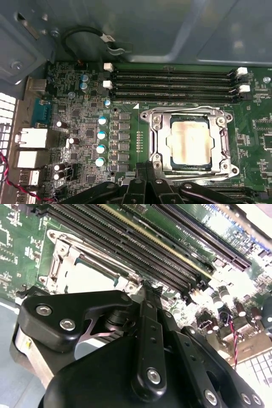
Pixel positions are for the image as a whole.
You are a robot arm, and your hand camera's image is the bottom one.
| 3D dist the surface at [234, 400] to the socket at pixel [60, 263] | 6.4in |
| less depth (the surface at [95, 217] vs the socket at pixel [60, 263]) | the surface at [95, 217] |
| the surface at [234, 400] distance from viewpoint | 3.0in |
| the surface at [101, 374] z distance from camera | 2.4in |
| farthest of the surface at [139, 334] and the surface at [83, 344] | the surface at [83, 344] |
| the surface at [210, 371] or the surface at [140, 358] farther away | the surface at [210, 371] |
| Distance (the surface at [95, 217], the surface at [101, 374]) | 4.4in |
